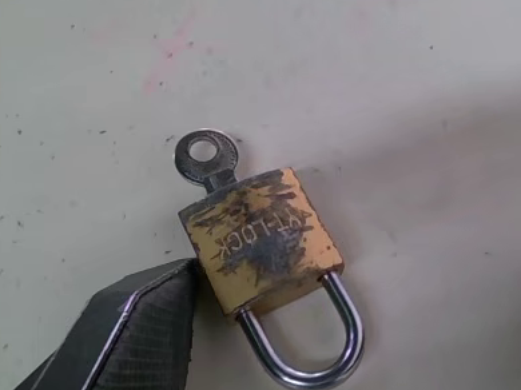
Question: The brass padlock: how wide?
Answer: 22 millimeters

